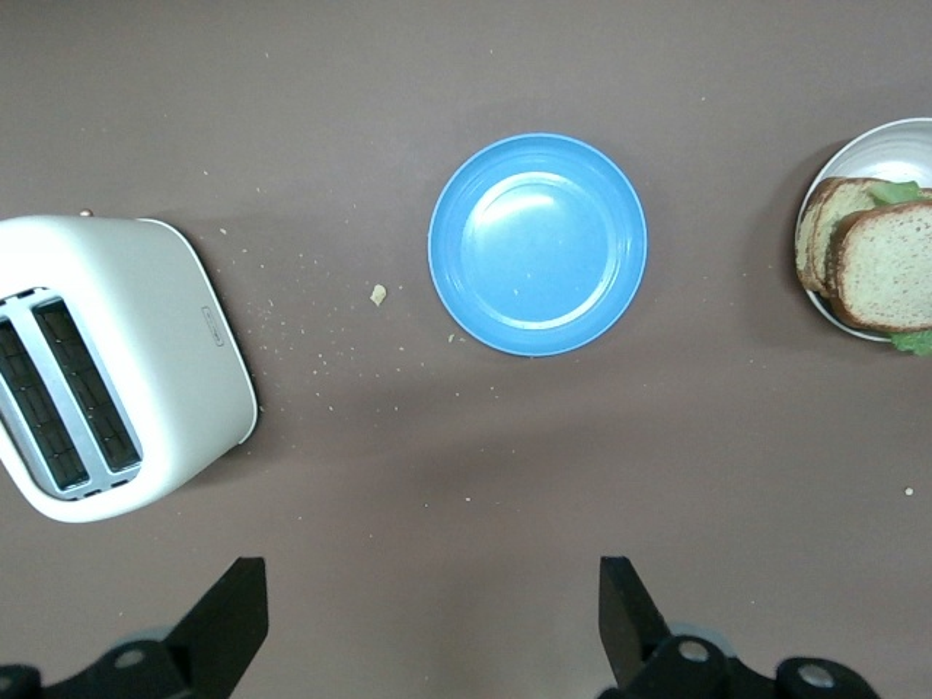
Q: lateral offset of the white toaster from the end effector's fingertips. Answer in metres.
Should be 0.231m left.
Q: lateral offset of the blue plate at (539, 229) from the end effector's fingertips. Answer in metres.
Should be 0.073m right.
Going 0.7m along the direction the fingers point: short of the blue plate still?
no
